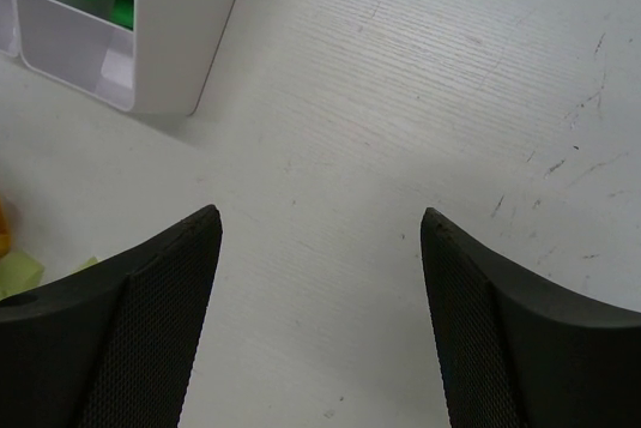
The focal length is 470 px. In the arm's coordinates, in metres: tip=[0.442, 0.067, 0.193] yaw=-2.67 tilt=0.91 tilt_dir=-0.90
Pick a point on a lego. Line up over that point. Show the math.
Lego: at (18, 272)
Going straight down, the gripper lands at: (393, 191)
Offset right in the picture ≈ -0.308 m
Offset up in the picture ≈ -0.074 m
Picture right, in the arm's axes = (cos(yaw), sin(yaw)) = (cos(-2.67), sin(-2.67)) = (-0.891, -0.454)
Picture up, in the arm's axes = (-sin(yaw), cos(yaw)) = (0.454, -0.891)
Move = offset right × picture right + offset up × picture up = -0.308 × (-0.891, -0.454) + (-0.074) × (0.454, -0.891) = (0.241, 0.206) m
Target = tip + move = (0.442, 0.067) + (0.241, 0.206) = (0.683, 0.273) m
Length of the move = √(0.241² + 0.206²) = 0.317 m
Lined up before the move (within 0.02 m)? 0.317 ≥ 0.02, so no
